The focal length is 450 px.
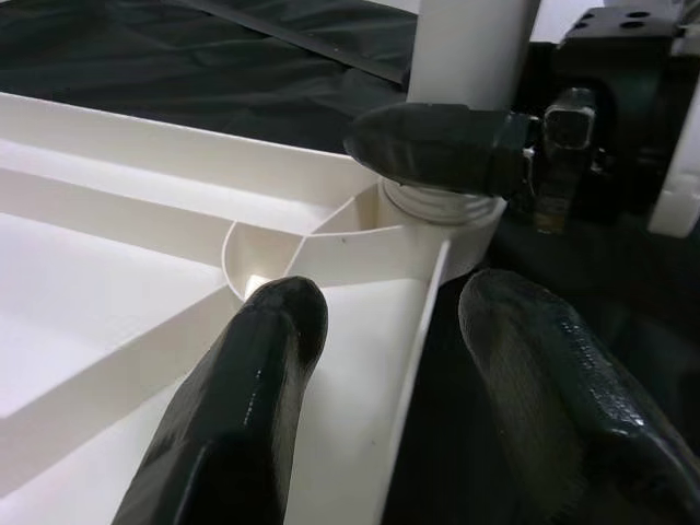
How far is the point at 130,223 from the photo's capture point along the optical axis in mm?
215

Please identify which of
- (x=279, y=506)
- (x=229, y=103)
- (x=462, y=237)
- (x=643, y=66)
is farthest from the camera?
(x=229, y=103)

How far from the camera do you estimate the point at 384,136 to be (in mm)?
137

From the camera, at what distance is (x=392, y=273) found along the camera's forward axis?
0.610 ft

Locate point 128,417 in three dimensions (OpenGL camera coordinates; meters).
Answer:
(-0.076, -0.052, -0.150)

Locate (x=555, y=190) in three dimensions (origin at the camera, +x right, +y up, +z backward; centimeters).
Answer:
(5.6, 2.0, -12.2)

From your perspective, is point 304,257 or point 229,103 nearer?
point 304,257

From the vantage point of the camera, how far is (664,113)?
112 millimetres

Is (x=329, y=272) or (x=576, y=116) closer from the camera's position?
(x=576, y=116)

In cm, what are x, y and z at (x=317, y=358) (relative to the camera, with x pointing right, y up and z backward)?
(-0.8, -2.1, -9.7)

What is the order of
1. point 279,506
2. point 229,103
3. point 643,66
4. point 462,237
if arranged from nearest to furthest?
1. point 279,506
2. point 643,66
3. point 462,237
4. point 229,103

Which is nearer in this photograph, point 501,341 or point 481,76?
point 501,341

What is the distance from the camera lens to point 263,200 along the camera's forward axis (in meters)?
0.220

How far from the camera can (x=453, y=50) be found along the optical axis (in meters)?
0.132

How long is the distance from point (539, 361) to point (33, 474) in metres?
0.154

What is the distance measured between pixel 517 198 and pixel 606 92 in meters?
0.035

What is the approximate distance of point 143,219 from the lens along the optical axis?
21.3 cm

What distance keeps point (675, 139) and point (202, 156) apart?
0.647 ft

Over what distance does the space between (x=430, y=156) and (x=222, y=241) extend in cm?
11.1

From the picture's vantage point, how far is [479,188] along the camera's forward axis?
0.128m

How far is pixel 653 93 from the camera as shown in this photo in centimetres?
11.2

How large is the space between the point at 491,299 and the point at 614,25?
3.69 inches
